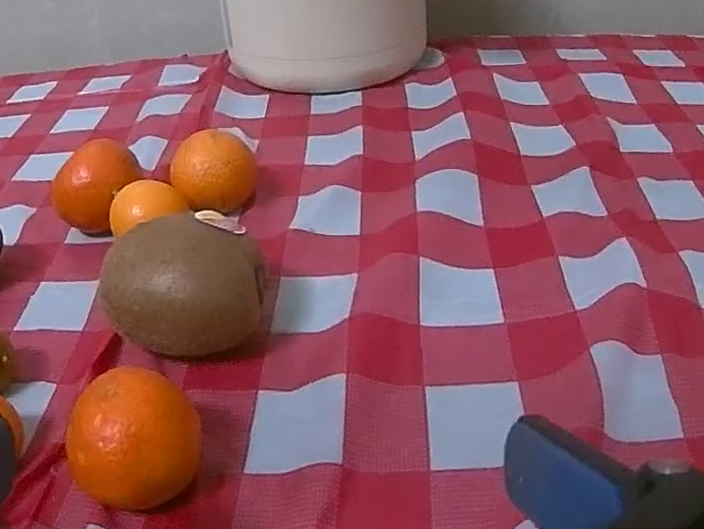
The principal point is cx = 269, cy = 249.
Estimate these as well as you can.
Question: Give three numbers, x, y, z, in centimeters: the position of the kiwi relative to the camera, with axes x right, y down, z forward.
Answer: (-2.6, 1.4, 24.2)

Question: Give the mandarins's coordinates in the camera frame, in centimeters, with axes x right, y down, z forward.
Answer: (-3.3, 5.1, 19.1)

